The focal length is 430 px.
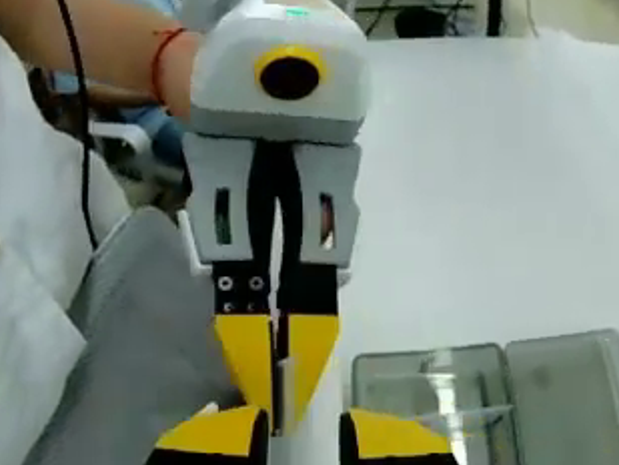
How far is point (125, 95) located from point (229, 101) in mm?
1053

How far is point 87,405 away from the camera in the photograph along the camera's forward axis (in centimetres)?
22.9

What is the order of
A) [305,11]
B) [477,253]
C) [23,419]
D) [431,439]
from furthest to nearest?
1. [477,253]
2. [23,419]
3. [305,11]
4. [431,439]

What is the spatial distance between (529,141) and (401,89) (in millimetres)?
211

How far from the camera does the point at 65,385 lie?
0.681ft

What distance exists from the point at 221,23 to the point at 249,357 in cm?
13.0

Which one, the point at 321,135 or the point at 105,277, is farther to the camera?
the point at 105,277

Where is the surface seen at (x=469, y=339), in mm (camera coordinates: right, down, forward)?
(139, 94, 342)

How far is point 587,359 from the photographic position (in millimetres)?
283

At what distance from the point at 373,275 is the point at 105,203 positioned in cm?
24.9

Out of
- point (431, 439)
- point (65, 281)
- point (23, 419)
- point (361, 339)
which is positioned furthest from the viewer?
point (361, 339)

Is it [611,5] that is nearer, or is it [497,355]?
[497,355]

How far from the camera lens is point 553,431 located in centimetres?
25.5

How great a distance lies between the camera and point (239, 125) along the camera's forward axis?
6.95 inches

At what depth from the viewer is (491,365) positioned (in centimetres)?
29.3

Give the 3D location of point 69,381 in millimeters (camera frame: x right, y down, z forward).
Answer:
(-150, 95, 224)

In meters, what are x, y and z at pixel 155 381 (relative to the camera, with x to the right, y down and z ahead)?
(-0.112, 0.109, 0.281)

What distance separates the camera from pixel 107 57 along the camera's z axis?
0.254 meters

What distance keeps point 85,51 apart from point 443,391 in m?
0.380

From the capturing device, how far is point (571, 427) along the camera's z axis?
25.3 cm

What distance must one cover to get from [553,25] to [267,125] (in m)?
3.047

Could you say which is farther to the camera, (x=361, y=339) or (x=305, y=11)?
(x=361, y=339)

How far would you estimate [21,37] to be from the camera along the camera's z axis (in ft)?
0.821
